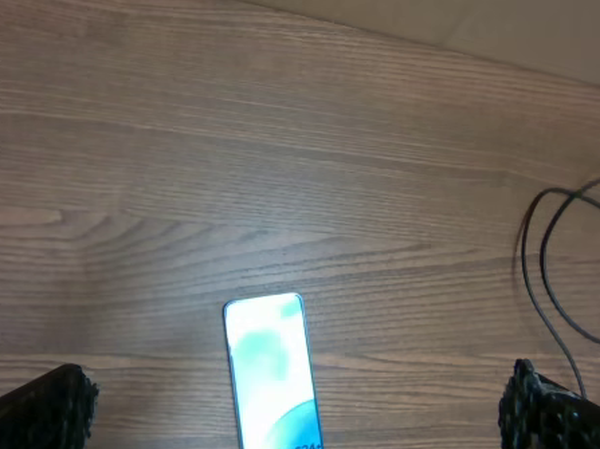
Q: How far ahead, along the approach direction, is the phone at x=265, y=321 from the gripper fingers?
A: ~26.5 cm
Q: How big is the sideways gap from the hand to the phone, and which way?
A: left 3.6 cm
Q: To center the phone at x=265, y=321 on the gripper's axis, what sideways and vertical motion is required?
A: left 3.6 cm, then down 18.1 cm
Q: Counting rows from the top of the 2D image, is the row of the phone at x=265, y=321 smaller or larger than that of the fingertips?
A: smaller
